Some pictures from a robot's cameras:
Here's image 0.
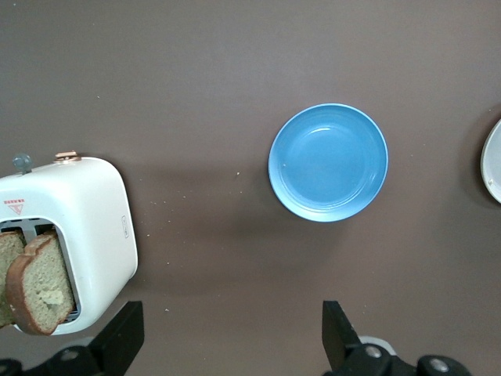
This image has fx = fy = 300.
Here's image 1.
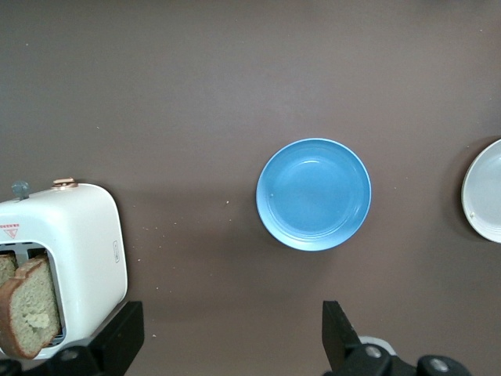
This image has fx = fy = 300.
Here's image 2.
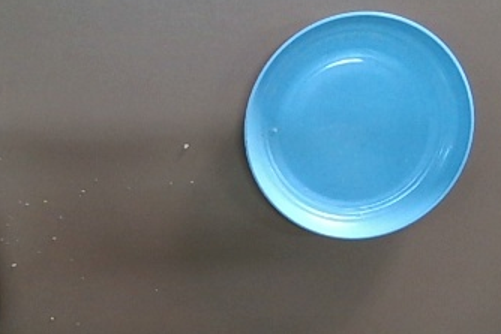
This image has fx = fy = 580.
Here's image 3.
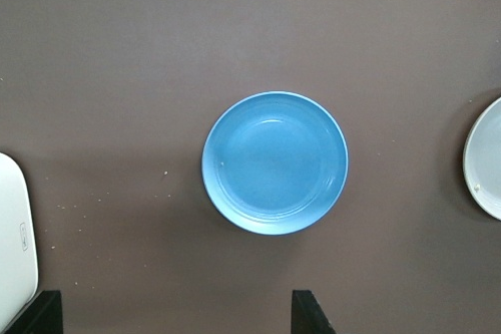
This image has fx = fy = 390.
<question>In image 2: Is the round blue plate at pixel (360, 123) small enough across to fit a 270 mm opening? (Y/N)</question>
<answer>Y.</answer>
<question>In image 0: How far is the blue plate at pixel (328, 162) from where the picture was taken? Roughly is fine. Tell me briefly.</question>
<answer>Its depth is about 516 mm.</answer>
